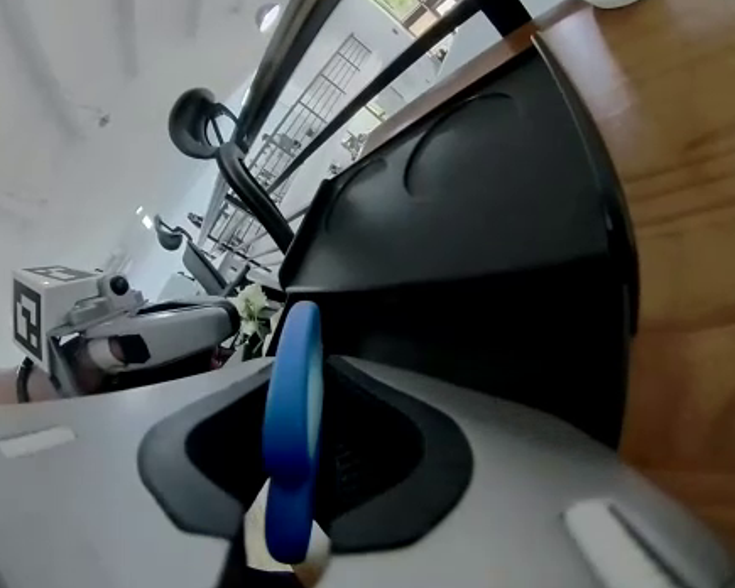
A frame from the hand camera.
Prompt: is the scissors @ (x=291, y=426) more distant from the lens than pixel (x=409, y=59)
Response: No

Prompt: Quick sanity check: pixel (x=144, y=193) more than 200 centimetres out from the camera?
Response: Yes

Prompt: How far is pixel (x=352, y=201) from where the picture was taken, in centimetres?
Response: 21.1 centimetres

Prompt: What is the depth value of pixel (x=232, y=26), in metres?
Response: 2.810 metres

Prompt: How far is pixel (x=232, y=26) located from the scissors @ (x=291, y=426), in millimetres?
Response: 6484 millimetres

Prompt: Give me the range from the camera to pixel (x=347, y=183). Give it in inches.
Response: 9.2 inches

